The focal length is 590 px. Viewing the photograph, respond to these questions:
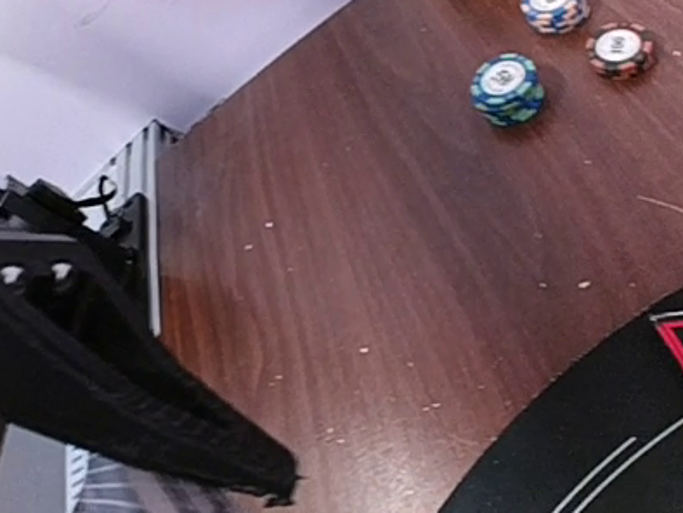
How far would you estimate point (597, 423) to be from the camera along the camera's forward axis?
0.232 meters

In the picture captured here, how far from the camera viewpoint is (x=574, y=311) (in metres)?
0.264

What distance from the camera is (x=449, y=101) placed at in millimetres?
378

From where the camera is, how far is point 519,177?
1.044 ft

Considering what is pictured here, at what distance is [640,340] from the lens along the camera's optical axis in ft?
0.775

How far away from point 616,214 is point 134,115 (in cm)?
53.1

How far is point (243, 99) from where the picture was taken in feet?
1.768

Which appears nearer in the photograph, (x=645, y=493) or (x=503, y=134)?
(x=645, y=493)

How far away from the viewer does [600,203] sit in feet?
0.921

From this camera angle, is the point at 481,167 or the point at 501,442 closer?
the point at 501,442

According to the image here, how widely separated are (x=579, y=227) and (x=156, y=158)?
45.1 centimetres

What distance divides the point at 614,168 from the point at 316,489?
233mm

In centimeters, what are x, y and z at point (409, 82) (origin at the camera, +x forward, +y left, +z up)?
(41.1, -5.0, 12.5)

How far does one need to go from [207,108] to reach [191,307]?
29.2 cm

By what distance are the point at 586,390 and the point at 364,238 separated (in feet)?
0.561

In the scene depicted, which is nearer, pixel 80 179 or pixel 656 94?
pixel 656 94

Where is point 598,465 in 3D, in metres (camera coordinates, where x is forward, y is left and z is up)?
(0.222, -0.110, -0.087)

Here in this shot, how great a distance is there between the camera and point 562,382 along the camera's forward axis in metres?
0.250

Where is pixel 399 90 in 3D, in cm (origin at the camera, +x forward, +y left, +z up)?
(41.2, -4.2, 11.9)

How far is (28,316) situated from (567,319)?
0.240 m

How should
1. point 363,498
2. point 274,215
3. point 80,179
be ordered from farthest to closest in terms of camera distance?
point 80,179
point 274,215
point 363,498

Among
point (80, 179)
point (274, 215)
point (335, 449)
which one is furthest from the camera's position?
point (80, 179)

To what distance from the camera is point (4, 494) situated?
1.423ft
